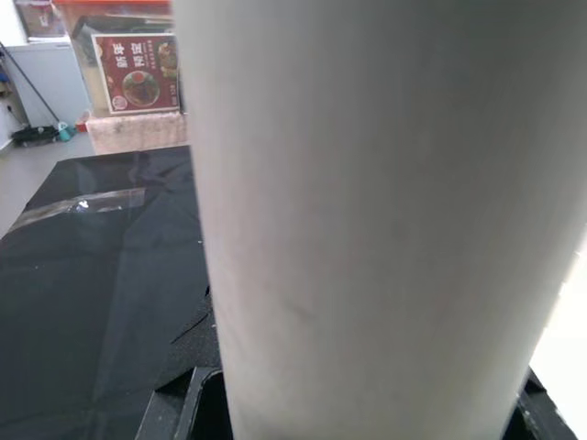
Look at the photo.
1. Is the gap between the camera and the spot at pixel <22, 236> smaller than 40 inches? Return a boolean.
True
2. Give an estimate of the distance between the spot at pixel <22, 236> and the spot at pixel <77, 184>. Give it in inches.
5.8
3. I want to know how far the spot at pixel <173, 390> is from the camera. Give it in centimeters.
6.5
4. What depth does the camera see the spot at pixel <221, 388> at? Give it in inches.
2.6
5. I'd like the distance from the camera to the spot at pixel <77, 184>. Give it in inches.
22.1
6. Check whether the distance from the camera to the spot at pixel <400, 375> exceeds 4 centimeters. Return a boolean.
True
